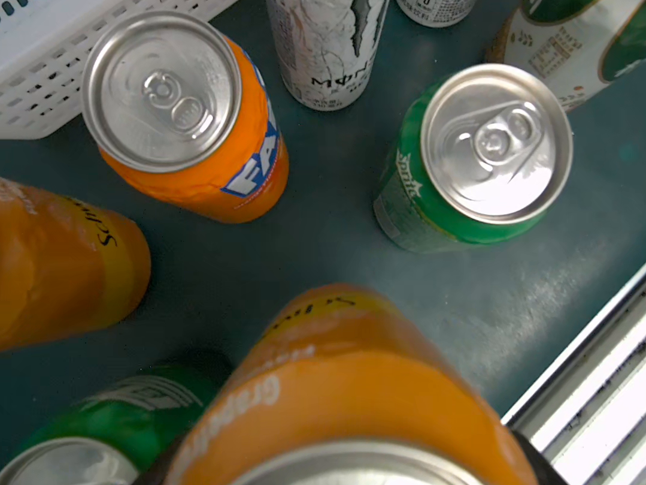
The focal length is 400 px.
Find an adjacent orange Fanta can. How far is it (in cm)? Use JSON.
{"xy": [178, 111], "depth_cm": 13.6}
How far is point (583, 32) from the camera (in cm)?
17.2
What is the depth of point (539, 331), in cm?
24.9
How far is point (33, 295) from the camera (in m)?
0.143
